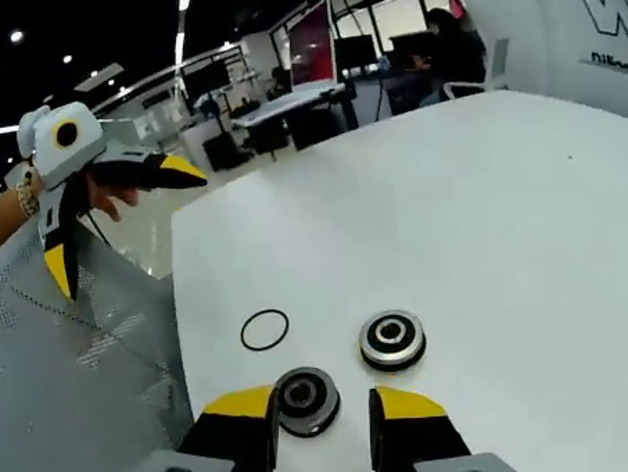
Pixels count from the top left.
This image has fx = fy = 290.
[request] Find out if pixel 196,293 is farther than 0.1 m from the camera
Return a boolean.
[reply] true
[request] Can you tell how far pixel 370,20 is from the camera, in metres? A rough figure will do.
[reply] 2.83 m
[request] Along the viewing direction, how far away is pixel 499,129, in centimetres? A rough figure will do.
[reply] 47 cm
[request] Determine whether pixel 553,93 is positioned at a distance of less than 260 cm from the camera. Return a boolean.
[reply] true
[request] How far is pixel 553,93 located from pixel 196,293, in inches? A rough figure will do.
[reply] 78 in
